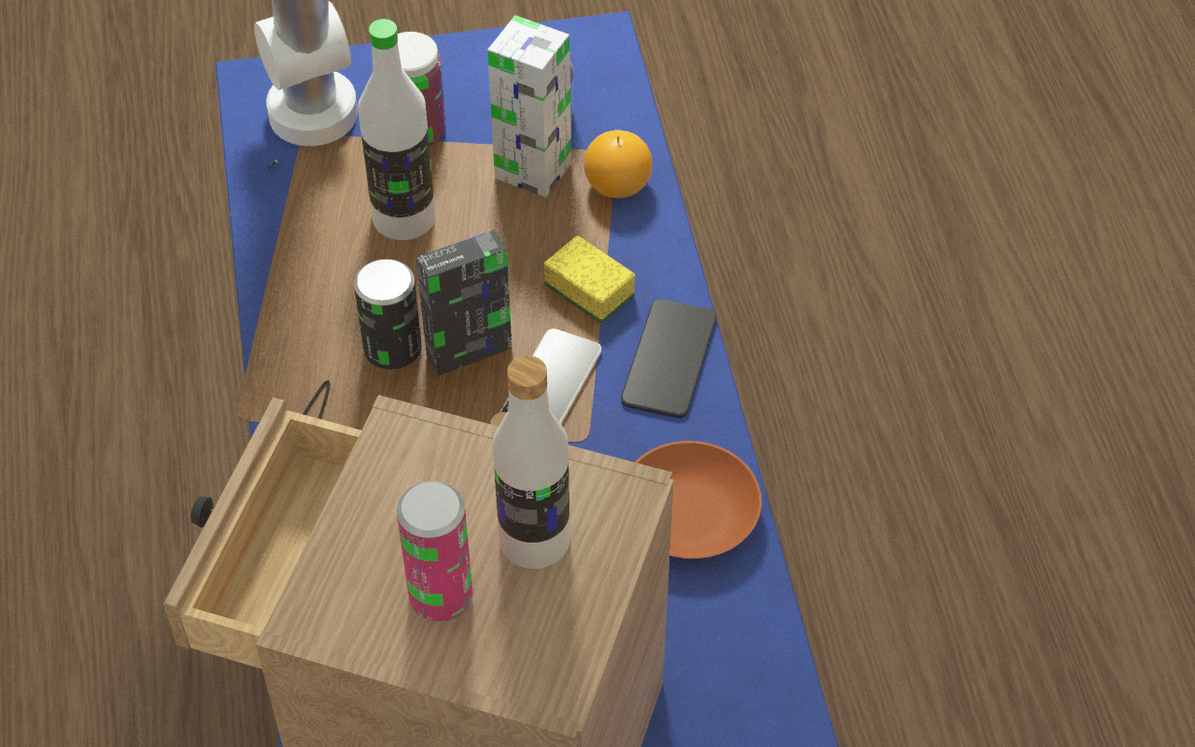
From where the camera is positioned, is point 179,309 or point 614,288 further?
point 179,309

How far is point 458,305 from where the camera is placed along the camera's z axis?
2166 millimetres

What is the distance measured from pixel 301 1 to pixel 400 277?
14.04 inches

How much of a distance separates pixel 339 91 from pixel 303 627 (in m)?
1.013

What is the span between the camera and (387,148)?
2247 mm

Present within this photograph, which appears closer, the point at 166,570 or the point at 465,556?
the point at 465,556

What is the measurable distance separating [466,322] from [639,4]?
67.16 inches

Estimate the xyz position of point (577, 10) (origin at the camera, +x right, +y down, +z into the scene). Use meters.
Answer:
(-0.038, -0.683, 3.747)

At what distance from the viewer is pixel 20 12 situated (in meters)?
3.744

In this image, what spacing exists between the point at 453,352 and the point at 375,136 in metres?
0.258

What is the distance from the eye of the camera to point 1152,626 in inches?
115.29

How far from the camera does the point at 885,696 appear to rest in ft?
9.374

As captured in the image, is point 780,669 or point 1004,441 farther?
point 1004,441

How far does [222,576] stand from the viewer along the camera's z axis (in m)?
1.728

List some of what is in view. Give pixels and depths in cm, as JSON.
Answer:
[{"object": "bowl", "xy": [707, 497], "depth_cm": 213.8}]

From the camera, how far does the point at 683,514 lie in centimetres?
212.4

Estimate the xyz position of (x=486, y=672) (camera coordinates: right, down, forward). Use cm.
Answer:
(-8.9, 24.1, 160.5)

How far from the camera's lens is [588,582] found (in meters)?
1.658
